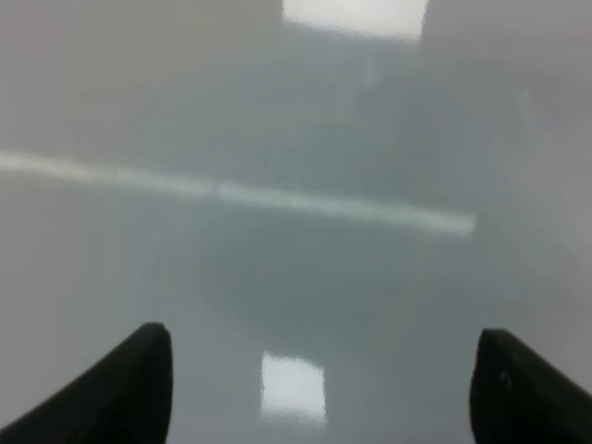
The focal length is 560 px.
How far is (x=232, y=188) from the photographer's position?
0.229m

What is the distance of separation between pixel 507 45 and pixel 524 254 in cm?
8.0

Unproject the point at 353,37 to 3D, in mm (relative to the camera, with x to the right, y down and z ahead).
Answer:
(23, -70, 219)

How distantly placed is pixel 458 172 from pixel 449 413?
0.321ft

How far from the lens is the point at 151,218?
0.232 m

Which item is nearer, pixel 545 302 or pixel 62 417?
pixel 62 417

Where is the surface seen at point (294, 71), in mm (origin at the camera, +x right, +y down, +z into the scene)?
(0, -58, 222)

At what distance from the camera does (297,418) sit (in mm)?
237

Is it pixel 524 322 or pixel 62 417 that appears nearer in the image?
pixel 62 417

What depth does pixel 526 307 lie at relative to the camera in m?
0.224

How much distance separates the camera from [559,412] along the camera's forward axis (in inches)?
3.26

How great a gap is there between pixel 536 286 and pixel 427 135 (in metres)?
0.073

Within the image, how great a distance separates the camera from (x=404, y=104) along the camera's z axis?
0.722 feet

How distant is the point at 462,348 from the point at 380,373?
35 mm

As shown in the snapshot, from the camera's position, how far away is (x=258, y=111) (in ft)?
0.737

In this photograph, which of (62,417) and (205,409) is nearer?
(62,417)

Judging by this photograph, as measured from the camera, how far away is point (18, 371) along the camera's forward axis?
243 mm

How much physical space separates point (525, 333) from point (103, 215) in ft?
0.581

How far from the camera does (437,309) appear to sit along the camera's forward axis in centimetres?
22.7

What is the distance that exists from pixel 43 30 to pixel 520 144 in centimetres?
19.3

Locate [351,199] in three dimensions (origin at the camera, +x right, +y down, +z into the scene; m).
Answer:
(0.023, -0.008, 0.225)
